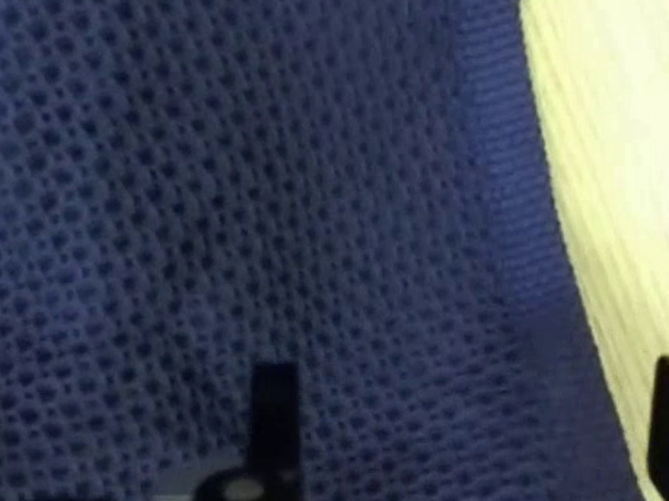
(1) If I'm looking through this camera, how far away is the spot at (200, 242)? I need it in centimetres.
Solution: Estimated at 21.5 centimetres.
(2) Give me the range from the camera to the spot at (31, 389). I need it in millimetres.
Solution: The spot at (31, 389) sits about 214 millimetres away.
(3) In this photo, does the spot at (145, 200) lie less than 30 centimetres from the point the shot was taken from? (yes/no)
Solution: yes
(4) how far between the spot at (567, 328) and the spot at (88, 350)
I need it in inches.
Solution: Close to 4.1 inches.
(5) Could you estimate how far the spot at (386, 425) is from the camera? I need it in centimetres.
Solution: Maybe 22.7 centimetres.
